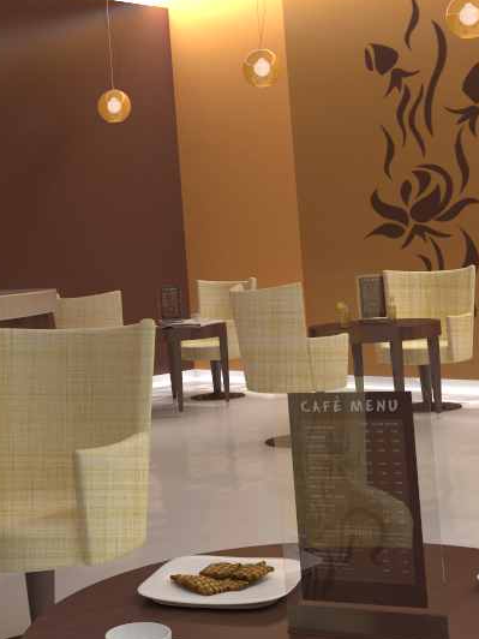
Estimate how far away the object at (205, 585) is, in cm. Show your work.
Edge pixels: (178, 582), (227, 586)
Actual size ~ 7.2 cm
Apparent size = sqrt((227 - 178)**2 + (586 - 582)**2) = 49 px
Focal length ~ 1060 px
Distance from the camera = focal length * actual size / apparent size = 1060 * 7.2 / 49 = 155.8 cm
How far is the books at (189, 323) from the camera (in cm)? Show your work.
Edge pixels: (159, 325), (225, 321)
Actual size ~ 52.3 cm
Apparent size = sqrt((225 - 159)**2 + (325 - 321)**2) = 66 px
Distance from the camera = focal length * actual size / apparent size = 1060 * 52.3 / 66 = 840.0 cm
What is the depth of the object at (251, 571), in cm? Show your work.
Edge pixels: (230, 574), (274, 569)
Actual size ~ 6.7 cm
Apparent size = sqrt((274 - 230)**2 + (574 - 569)**2) = 44 px
Distance from the camera = focal length * actual size / apparent size = 1060 * 6.7 / 44 = 161.4 cm
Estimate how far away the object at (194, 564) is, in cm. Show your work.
Edge pixels: (149, 576), (299, 580)
Actual size ~ 22.9 cm
Apparent size = sqrt((299 - 149)**2 + (580 - 576)**2) = 150 px
Distance from the camera = focal length * actual size / apparent size = 1060 * 22.9 / 150 = 161.8 cm
